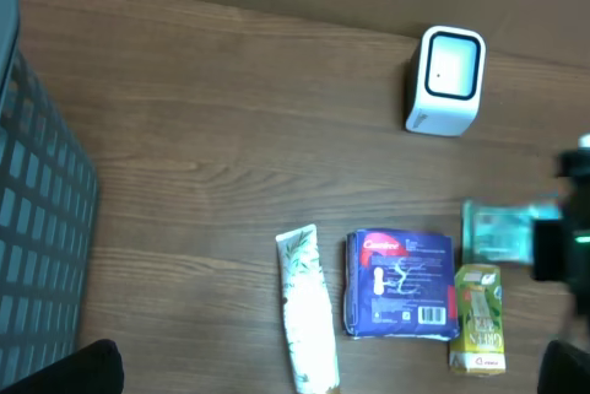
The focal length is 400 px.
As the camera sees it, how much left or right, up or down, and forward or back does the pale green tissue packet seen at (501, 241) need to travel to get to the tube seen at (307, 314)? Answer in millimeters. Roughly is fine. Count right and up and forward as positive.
-237, -80, -45
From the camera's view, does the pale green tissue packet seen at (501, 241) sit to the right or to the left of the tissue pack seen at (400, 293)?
right
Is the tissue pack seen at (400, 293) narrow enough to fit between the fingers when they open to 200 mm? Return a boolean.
True
